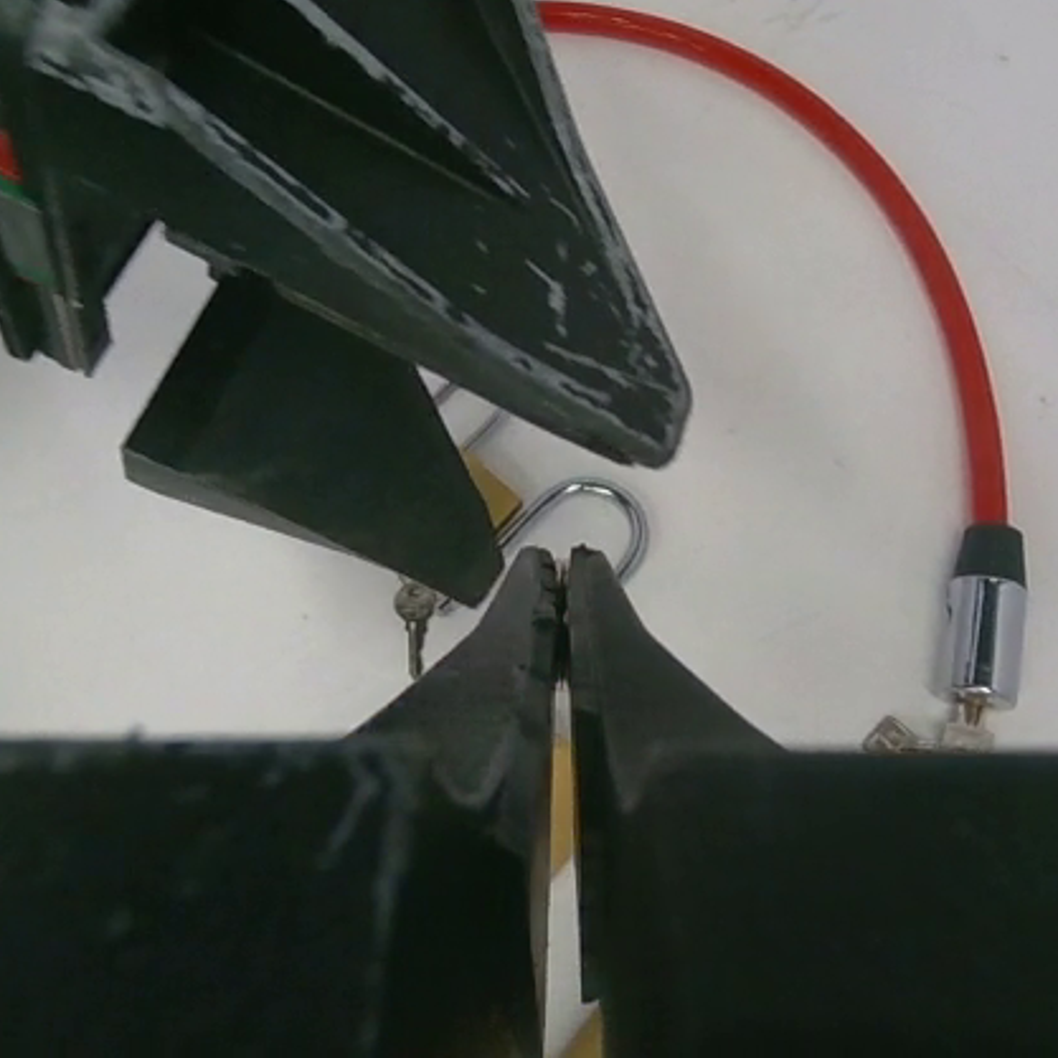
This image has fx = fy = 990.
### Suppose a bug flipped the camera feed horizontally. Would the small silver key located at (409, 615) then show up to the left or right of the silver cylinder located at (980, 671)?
right

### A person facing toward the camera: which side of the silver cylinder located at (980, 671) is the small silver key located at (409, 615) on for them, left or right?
right

